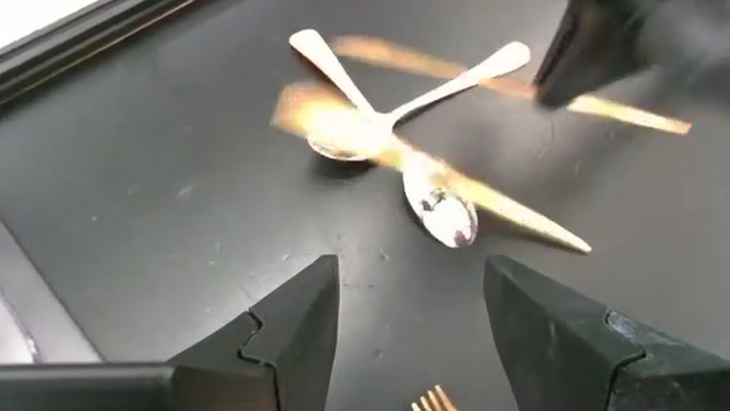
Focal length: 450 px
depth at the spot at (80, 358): 23.7cm
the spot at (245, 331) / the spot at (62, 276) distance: 24.3cm
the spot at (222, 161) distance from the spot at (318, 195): 6.7cm
